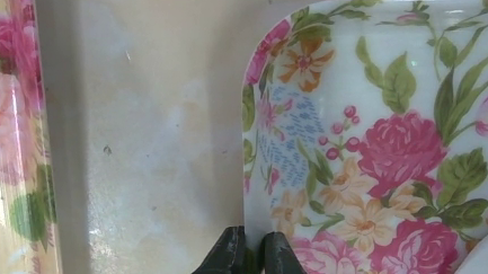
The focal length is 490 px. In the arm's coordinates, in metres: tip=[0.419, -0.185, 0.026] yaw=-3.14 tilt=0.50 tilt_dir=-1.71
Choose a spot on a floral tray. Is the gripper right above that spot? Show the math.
Floral tray: pixel (445, 108)
Where the gripper would land: (252, 243)
Error right in the picture ≈ 0.056 m
Error up in the picture ≈ 0.041 m
Picture right, in the arm's axes = (cos(yaw), sin(yaw)) = (cos(-3.14), sin(-3.14)) = (-1.000, -0.002)
Picture up, in the arm's axes = (-sin(yaw), cos(yaw)) = (0.002, -1.000)
Move = error right · picture right + error up · picture up = 0.056 · (-1.000, -0.002) + 0.041 · (0.002, -1.000) = (-0.056, -0.041) m
Goal = tip + move = (0.419, -0.185) + (-0.056, -0.041) = (0.363, -0.226) m
Distance to move = √((-0.056)² + (-0.041)²) = 0.069 m
Lined up (within 0.02 m)? 0.069 ≥ 0.02, so no
